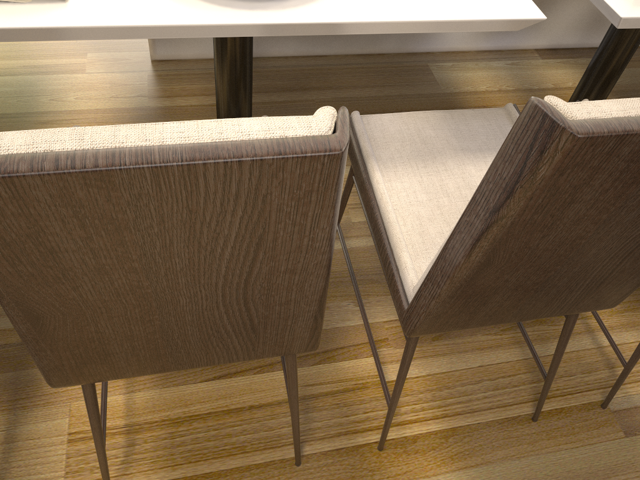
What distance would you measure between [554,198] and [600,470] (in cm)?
91

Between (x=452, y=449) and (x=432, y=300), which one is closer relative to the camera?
(x=432, y=300)

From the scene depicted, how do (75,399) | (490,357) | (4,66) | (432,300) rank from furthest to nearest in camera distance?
(4,66), (490,357), (75,399), (432,300)

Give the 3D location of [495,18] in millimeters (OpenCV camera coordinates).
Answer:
(304, -342, 956)

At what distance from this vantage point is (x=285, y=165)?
0.48m

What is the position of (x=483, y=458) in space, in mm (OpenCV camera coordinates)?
(360, 533, 1221)

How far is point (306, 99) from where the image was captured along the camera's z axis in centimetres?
198

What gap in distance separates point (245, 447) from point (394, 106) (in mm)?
1284

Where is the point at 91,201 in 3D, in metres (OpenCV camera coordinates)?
(-0.20, -0.01, 0.48)

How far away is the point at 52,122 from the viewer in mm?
1765

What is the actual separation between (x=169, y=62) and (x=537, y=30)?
1.49m

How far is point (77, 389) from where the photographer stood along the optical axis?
4.03ft

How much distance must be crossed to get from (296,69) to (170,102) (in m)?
0.49

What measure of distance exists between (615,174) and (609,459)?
93 centimetres

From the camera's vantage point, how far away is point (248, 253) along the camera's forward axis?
599mm

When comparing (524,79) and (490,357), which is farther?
(524,79)

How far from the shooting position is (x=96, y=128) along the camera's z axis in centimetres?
47

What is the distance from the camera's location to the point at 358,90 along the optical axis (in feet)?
6.71

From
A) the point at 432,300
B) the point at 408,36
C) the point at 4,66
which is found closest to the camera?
the point at 432,300

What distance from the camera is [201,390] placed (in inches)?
49.4

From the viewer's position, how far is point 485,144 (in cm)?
117

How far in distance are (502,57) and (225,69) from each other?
1359 millimetres

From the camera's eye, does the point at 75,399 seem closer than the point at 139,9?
No
